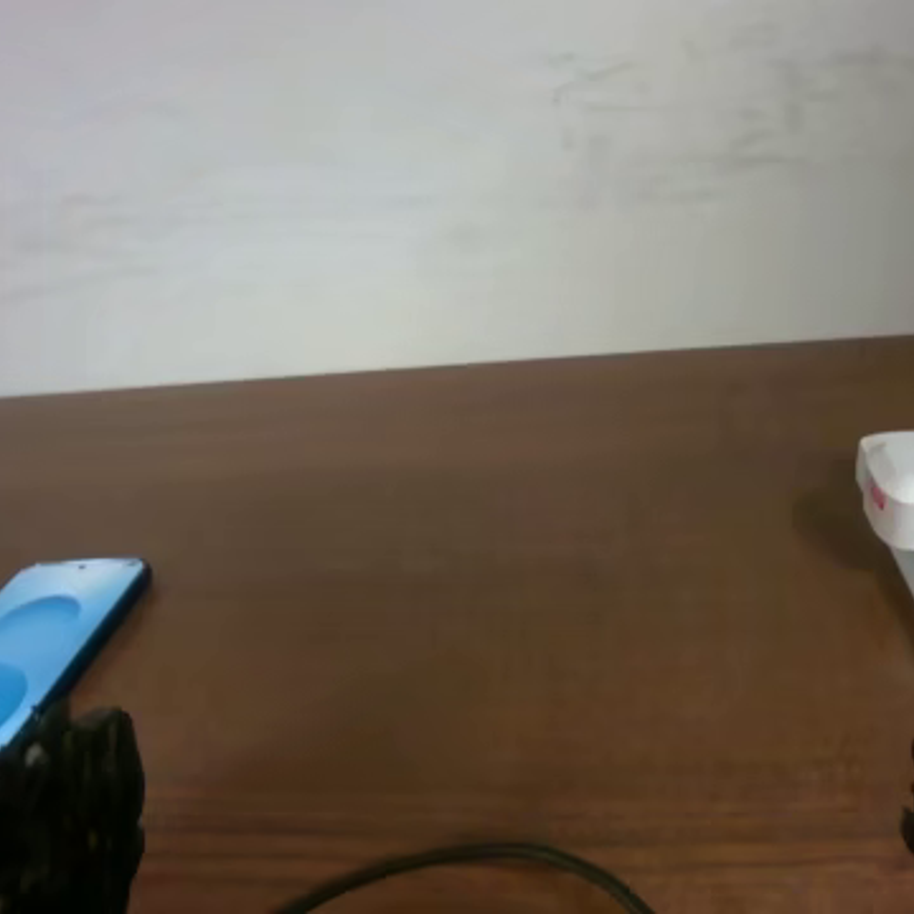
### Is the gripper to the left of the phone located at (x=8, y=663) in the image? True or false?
false

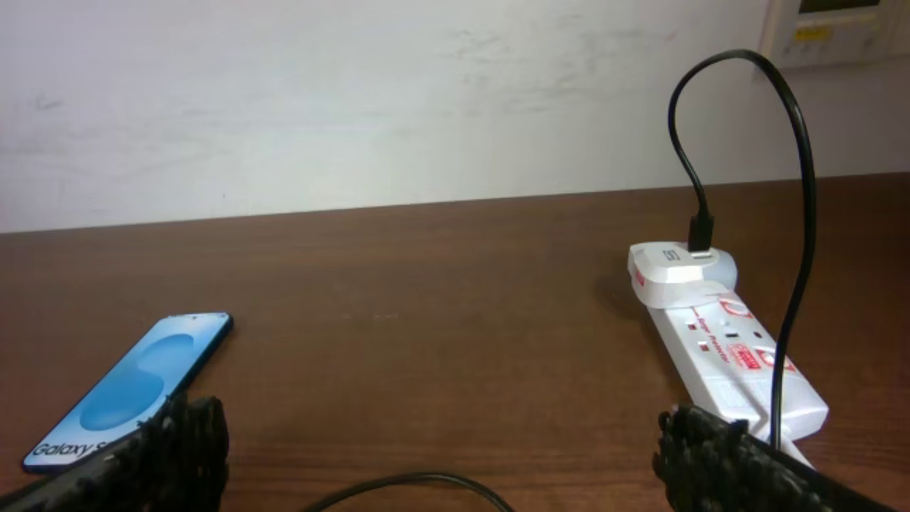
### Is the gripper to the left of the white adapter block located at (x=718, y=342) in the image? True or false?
true

